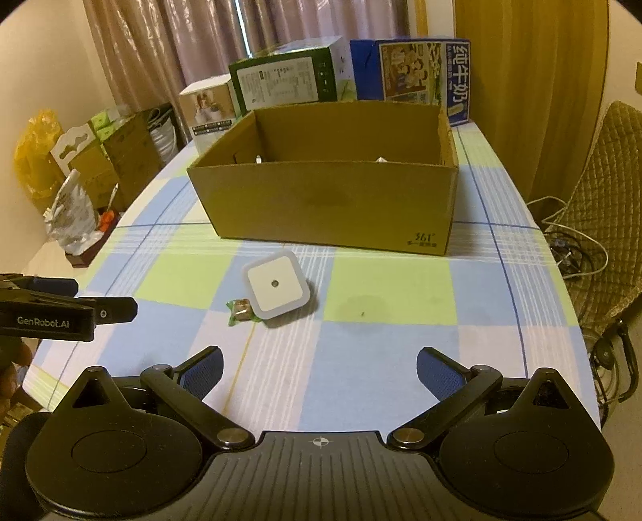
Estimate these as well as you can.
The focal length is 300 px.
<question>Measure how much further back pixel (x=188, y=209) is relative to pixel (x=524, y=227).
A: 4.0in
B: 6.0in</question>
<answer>B</answer>
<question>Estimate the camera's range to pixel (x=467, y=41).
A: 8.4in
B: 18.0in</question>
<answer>B</answer>
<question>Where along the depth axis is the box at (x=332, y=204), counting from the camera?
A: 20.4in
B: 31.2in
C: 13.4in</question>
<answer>C</answer>
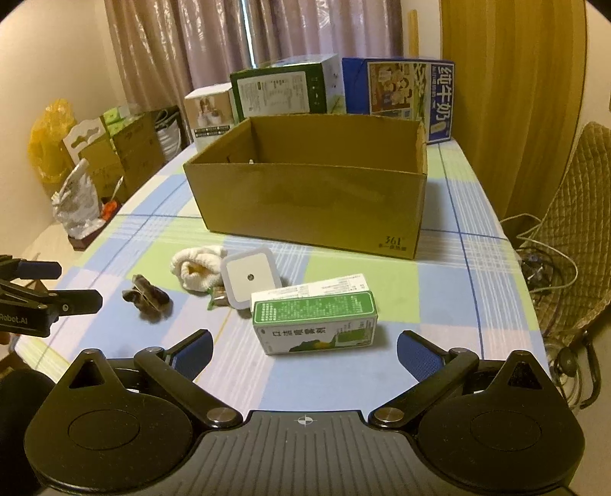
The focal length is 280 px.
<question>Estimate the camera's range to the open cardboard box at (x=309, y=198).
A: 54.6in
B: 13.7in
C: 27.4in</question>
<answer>B</answer>
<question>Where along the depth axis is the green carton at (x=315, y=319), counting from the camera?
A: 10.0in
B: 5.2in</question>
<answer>A</answer>
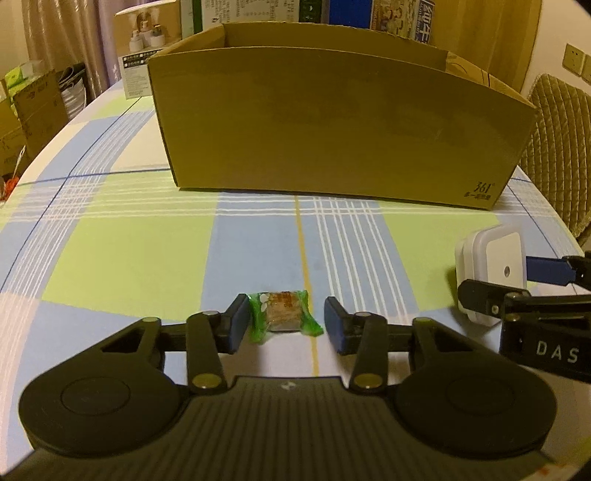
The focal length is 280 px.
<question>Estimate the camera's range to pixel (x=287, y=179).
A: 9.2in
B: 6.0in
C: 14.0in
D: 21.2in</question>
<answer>A</answer>
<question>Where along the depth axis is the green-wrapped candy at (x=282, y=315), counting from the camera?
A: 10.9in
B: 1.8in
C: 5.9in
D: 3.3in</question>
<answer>C</answer>
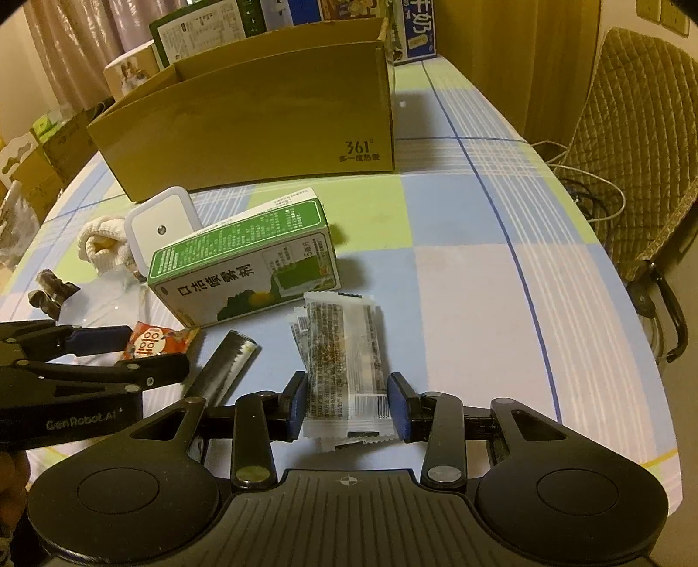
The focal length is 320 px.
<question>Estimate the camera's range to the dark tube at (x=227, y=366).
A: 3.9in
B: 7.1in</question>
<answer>B</answer>
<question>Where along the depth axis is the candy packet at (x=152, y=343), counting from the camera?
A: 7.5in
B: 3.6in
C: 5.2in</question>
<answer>A</answer>
